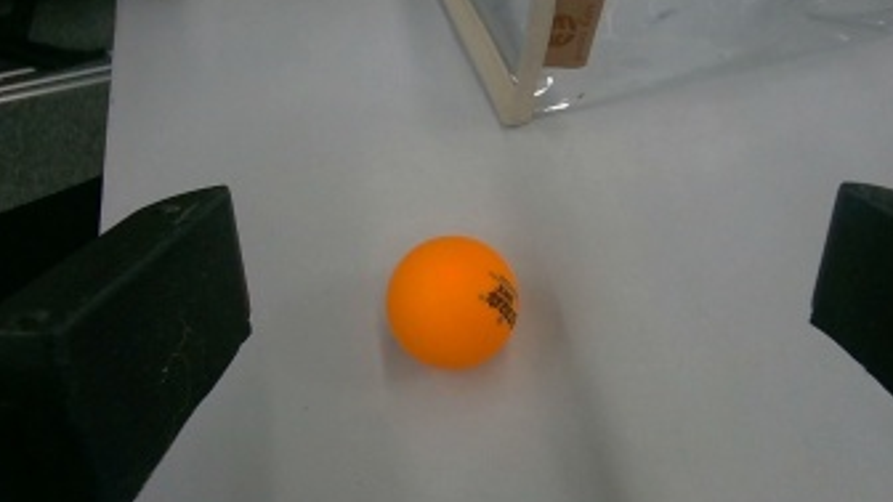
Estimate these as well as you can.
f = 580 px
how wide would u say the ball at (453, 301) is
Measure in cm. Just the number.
3.8
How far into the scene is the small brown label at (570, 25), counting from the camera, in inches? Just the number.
8.0
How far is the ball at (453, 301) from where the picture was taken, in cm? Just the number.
16.0
